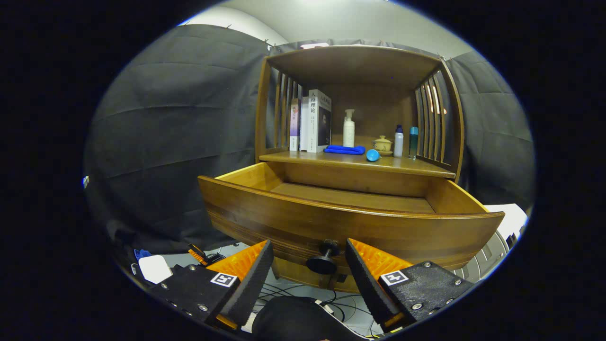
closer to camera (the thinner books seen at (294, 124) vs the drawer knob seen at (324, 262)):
The drawer knob
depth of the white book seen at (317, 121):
506 millimeters
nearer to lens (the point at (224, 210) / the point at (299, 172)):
The point at (224, 210)
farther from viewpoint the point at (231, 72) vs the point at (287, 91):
The point at (231, 72)
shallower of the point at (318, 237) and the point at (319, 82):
The point at (318, 237)
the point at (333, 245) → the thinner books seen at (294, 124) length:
510 millimeters
